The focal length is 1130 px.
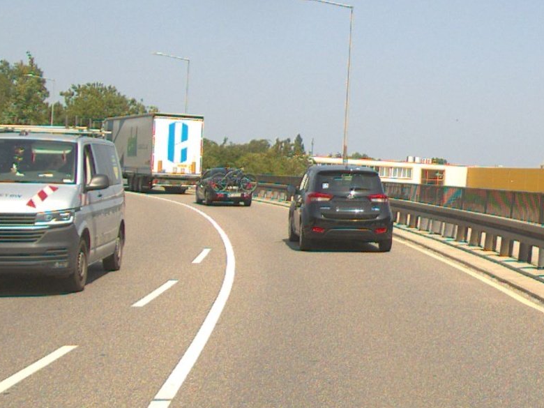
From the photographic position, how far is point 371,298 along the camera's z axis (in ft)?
43.6

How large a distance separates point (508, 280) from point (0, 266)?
6670 mm

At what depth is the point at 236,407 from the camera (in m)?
7.27

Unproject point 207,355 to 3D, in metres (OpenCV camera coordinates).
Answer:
(-0.50, 1.15, 9.22)

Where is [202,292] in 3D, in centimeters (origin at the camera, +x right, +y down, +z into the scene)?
(-84, 104, 1423)

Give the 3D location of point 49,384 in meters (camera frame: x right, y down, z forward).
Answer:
(-1.52, 1.19, 8.12)

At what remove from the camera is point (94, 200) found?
15114 mm

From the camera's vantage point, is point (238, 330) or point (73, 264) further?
point (73, 264)

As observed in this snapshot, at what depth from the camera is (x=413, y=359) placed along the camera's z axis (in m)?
8.95

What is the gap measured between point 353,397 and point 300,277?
8744 mm

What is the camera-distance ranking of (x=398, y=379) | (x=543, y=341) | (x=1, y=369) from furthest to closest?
(x=543, y=341) > (x=1, y=369) > (x=398, y=379)

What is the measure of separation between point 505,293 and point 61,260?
5.51 metres

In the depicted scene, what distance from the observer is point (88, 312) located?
12221mm

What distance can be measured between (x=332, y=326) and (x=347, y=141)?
133 ft

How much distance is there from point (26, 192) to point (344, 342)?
6153 mm

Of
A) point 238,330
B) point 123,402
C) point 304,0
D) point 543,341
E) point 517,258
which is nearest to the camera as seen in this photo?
point 123,402

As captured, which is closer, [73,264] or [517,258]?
[73,264]

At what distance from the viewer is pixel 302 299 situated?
13.4 metres

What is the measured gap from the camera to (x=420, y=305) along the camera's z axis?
1247 cm

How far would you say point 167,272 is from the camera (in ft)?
56.1

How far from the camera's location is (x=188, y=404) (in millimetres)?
7253

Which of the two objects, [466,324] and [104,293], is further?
[104,293]

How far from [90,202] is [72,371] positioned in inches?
256
